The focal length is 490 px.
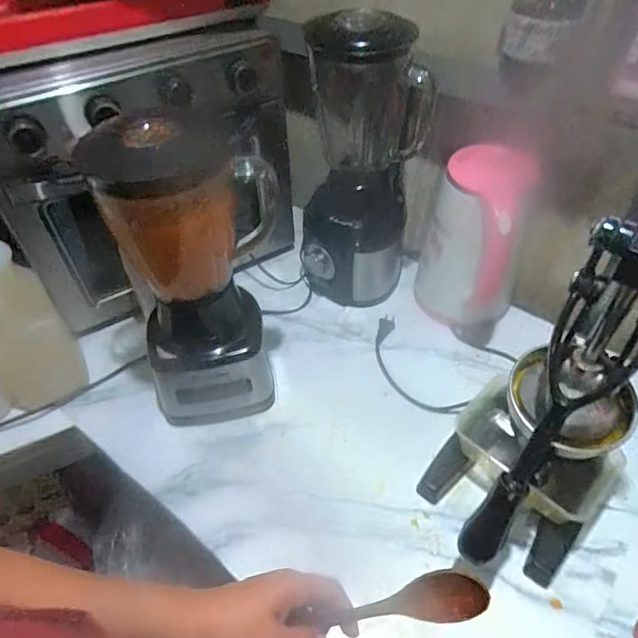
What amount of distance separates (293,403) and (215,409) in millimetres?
114

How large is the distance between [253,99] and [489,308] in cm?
49.7

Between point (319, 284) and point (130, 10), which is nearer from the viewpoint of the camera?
point (130, 10)

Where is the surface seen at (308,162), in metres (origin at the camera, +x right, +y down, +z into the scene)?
(-0.023, -0.325, 1.020)

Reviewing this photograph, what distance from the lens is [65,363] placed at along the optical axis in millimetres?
722

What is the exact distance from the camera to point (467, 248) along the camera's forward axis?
720 millimetres

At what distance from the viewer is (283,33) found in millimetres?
743

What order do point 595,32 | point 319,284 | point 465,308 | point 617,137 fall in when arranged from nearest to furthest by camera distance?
point 595,32 < point 617,137 < point 465,308 < point 319,284

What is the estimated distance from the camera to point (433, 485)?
2.043ft

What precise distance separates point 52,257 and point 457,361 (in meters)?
0.63

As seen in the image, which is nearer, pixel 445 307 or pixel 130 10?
pixel 130 10

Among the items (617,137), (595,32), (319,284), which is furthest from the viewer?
(319,284)

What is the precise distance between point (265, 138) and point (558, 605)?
0.81m

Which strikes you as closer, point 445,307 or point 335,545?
point 335,545

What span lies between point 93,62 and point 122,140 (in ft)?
0.68

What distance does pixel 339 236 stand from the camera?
2.572 ft

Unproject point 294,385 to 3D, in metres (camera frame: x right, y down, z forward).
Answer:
(-0.038, 0.102, 0.751)

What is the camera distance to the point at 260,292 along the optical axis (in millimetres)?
892

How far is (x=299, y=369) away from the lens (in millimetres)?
774

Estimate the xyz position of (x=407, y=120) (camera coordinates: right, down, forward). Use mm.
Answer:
(124, -278, 688)

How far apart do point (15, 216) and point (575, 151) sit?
2.509ft

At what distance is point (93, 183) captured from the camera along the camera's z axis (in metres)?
0.47

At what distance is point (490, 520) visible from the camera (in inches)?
18.36
